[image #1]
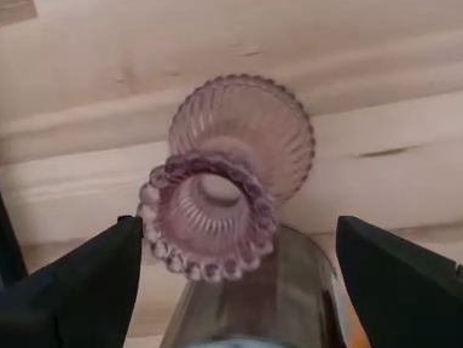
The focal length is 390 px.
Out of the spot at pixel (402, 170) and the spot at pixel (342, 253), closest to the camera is the spot at pixel (342, 253).
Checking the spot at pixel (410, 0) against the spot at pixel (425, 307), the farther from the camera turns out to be the spot at pixel (410, 0).
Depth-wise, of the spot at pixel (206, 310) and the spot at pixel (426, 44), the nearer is the spot at pixel (206, 310).
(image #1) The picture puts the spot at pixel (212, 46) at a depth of 179mm.
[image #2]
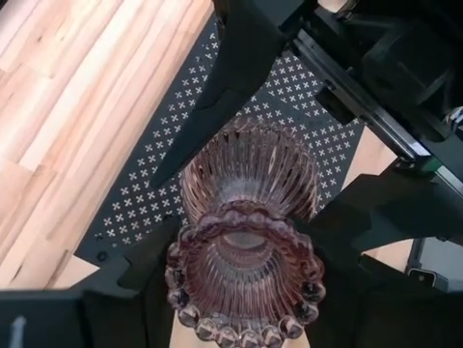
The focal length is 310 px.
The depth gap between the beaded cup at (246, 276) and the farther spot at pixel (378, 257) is 418mm.
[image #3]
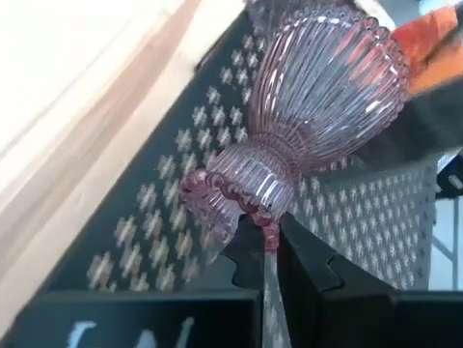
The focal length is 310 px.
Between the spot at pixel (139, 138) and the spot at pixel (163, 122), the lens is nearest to the spot at pixel (163, 122).
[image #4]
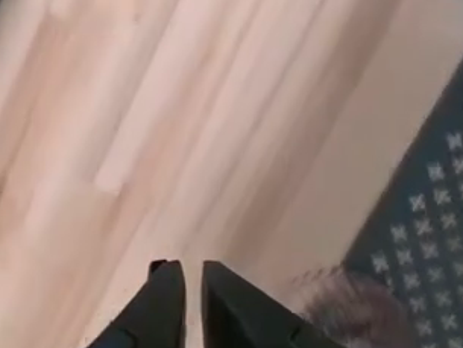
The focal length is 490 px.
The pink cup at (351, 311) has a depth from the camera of 241mm.
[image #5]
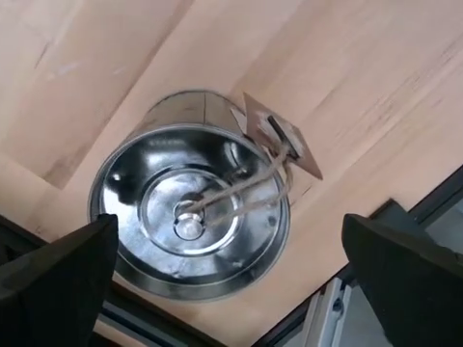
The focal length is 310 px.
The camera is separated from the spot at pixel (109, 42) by 170mm.
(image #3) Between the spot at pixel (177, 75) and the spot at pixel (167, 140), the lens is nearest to the spot at pixel (167, 140).
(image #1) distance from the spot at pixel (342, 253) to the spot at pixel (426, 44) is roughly 111mm
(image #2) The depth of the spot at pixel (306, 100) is 363mm.
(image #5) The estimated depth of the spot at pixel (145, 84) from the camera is 180mm.
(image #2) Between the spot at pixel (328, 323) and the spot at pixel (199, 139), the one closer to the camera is the spot at pixel (328, 323).
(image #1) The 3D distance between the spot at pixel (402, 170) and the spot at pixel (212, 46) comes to 104mm.
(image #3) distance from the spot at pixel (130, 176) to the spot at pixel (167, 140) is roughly 24mm
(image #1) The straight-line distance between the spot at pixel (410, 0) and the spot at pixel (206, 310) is 147mm.
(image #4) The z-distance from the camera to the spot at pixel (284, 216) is 376mm.
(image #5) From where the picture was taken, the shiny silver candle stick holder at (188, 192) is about 120mm away.
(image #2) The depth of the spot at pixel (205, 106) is 120mm.
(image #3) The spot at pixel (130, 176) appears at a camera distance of 129mm.
